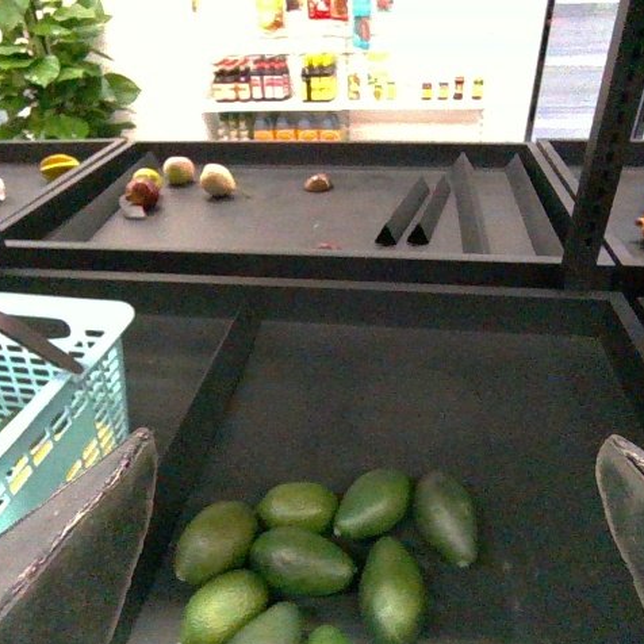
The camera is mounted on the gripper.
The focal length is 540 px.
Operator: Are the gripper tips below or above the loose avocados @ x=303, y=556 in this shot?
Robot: above
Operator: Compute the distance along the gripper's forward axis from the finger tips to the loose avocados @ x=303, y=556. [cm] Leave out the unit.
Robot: 24.4
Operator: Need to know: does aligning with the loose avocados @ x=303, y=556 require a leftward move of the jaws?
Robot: yes
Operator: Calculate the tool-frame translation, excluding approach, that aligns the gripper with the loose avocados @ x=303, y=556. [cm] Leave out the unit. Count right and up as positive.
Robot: (-3.4, -35.2)
